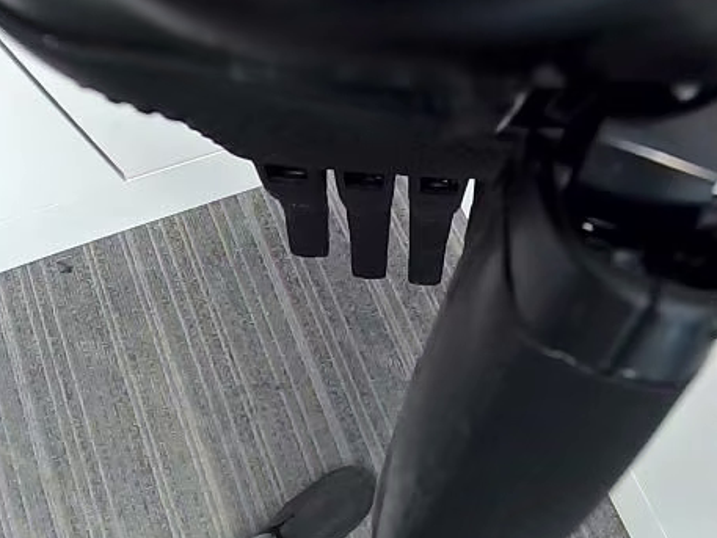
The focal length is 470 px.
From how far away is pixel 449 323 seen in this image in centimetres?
6.2

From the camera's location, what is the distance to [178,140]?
60.2 cm

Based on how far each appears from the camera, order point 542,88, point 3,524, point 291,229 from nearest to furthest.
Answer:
point 542,88, point 291,229, point 3,524

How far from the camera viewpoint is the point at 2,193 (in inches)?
22.90

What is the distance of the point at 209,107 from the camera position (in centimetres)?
6.0

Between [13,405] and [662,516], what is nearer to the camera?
[662,516]

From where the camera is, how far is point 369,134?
6.2cm

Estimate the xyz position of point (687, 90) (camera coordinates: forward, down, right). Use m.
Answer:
(0.044, -0.018, 0.033)

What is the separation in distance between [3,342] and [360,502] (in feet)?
1.61

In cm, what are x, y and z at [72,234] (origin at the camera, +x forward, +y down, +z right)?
(68.7, -4.3, -36.7)

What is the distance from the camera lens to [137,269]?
687mm

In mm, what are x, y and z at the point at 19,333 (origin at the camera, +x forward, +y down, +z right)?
(670, 83, -423)

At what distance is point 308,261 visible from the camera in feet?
2.23

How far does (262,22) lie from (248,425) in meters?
0.62

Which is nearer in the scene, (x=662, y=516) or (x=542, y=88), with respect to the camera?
(x=542, y=88)

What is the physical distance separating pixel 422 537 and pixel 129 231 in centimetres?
71.5

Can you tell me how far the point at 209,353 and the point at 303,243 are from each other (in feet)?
1.74

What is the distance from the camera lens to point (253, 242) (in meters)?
0.69

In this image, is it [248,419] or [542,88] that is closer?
[542,88]

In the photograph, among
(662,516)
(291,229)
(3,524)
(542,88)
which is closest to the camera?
(542,88)

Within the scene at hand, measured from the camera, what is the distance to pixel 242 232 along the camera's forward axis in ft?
2.28

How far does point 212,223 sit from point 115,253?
12.9cm
